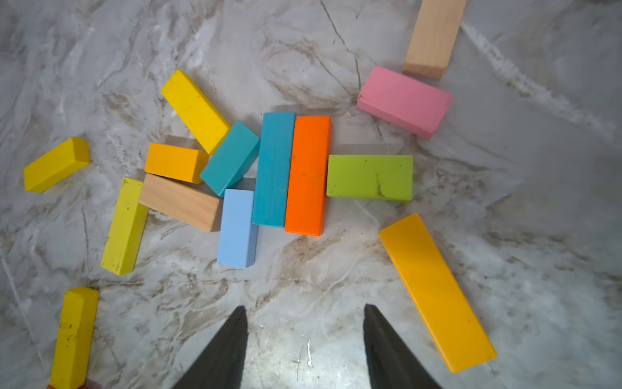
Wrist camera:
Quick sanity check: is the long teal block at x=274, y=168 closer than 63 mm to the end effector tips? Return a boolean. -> false
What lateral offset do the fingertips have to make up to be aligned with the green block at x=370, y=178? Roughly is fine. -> 4 cm to the right
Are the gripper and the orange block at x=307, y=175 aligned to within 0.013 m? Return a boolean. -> false
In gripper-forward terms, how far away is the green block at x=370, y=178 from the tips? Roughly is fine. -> 8 cm
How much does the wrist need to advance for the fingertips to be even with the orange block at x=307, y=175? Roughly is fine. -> 10 cm
